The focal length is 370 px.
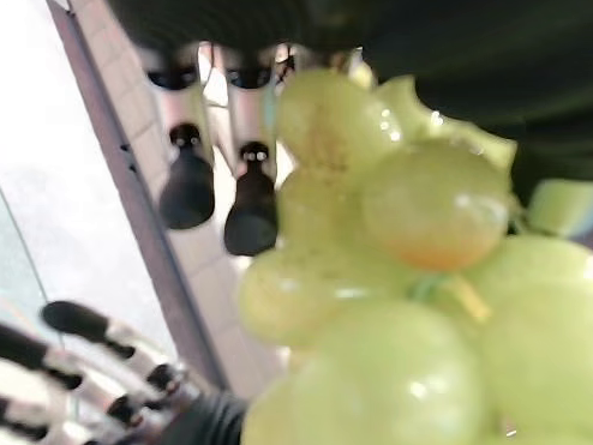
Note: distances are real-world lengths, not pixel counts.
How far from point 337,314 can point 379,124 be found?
0.154 feet

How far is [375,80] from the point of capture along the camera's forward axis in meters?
0.09

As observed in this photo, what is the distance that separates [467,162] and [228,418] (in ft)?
0.55

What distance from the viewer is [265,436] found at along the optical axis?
0.09 m

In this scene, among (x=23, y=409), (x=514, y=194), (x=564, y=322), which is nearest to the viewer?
(x=564, y=322)

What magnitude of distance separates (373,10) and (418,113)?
45mm

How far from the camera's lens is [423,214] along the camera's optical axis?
72 millimetres

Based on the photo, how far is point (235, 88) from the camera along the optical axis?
0.341 feet

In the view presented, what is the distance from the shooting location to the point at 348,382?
70 millimetres

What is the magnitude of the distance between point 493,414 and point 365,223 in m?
0.04

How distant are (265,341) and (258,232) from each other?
1.10 inches

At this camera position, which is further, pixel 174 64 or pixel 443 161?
pixel 174 64

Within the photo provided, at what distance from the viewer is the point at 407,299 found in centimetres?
7.8

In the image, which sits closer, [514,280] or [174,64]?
[514,280]

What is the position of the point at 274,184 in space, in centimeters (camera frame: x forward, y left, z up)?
(11.0, 0.7, 1.1)

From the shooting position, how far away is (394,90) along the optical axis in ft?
0.29

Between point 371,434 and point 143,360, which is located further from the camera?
point 143,360

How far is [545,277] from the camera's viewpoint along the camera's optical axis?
0.07 meters

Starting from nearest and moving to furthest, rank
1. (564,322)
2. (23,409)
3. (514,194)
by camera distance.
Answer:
(564,322) < (514,194) < (23,409)

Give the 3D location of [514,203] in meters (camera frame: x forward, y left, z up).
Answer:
(0.082, -0.047, 0.004)

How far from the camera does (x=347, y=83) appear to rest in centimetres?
9.3

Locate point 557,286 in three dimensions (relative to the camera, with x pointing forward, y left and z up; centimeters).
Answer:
(6.7, -4.6, -1.1)

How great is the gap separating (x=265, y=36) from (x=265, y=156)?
4.5 centimetres
